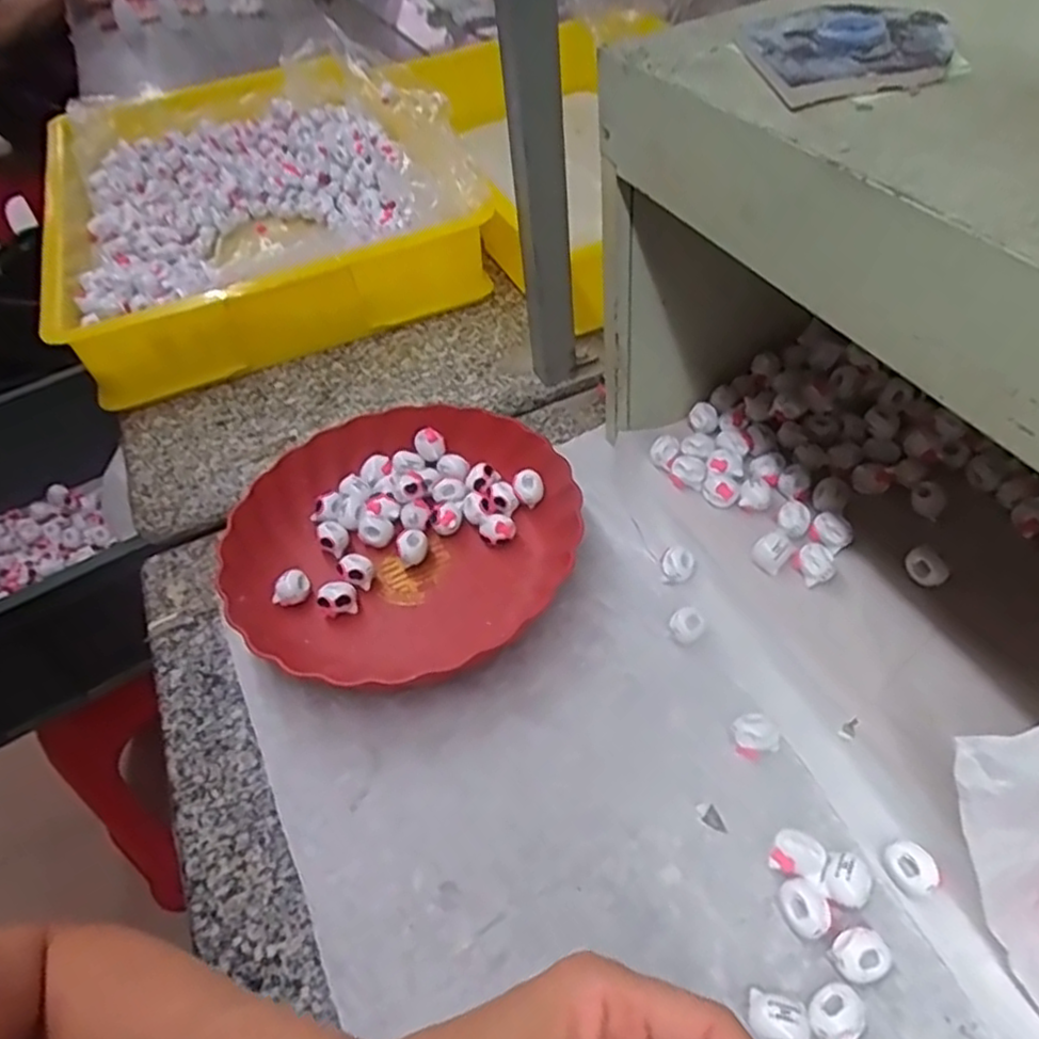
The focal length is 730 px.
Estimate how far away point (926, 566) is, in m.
0.453
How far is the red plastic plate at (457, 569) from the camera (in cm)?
52.1
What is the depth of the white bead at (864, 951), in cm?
33.9
